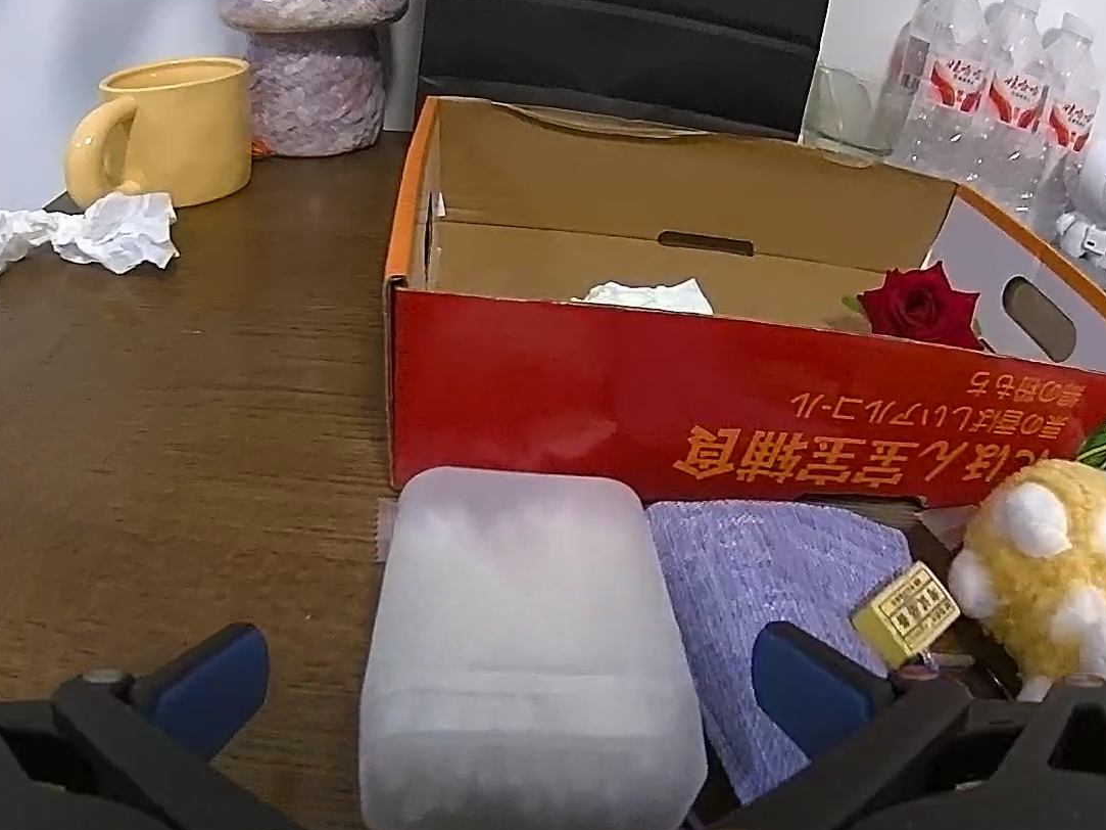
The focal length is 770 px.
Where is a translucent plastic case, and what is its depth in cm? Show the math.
Pixel: (529, 646)
Edges: (370, 651), (687, 657)
Size in pixels = √((687 - 370)² + (657 - 651)²) = 317 px
True size ≈ 6.3 cm
Depth = focal length × true size / size in pixels = 770 × 6.3 / 317 = 15.3 cm
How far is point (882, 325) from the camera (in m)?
0.324
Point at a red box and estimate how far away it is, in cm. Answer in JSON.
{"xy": [772, 400], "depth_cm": 20.9}
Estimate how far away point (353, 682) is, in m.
0.181
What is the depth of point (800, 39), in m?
0.416
